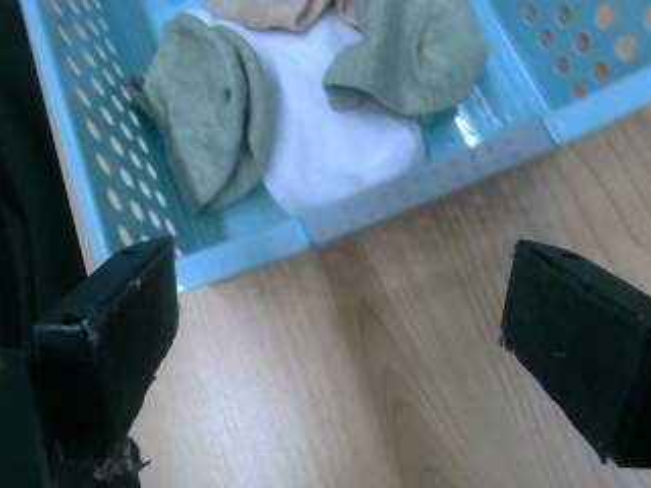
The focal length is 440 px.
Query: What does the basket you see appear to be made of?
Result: The basket appears to be made of plastic.
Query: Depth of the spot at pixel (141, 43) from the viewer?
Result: 9.6 inches
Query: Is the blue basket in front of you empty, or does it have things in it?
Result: The blue basket has some fabric items in it.
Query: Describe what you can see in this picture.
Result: A light blue basket with holes in its sides holds green, white and tan fabric items on a wood-grain surface, with dark gripper fingers at the left and right edges.
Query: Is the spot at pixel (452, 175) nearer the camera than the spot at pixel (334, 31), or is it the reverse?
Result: the spot at pixel (452, 175)
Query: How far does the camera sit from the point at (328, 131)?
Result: 8.0 inches
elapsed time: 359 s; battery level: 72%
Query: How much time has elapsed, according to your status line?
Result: The elapsed time is 359 s.
